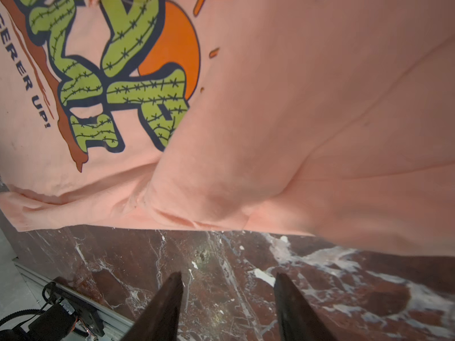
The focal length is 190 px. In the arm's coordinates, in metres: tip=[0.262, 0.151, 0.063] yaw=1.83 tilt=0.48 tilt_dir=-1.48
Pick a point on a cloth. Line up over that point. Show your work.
Cloth: pixel (339, 136)
Where the gripper would land: (252, 228)
Error right in the picture: about 0.039 m
Error up in the picture: about 0.061 m
Picture right, in the arm's axes = (cos(yaw), sin(yaw)) = (cos(1.83), sin(1.83)) = (-0.256, 0.967)
Picture up, in the arm's axes = (-sin(yaw), cos(yaw)) = (-0.967, -0.256)
Move = error right * picture right + error up * picture up = 0.039 * (-0.256, 0.967) + 0.061 * (-0.967, -0.256) = (-0.069, 0.022) m
Goal = tip + move = (0.262, 0.151) + (-0.069, 0.022) = (0.193, 0.173) m
Distance to move = sqrt((-0.069)^2 + 0.022^2) = 0.072 m
Lined up to begin with (within 0.02 m)? 0.072 >= 0.02, so no
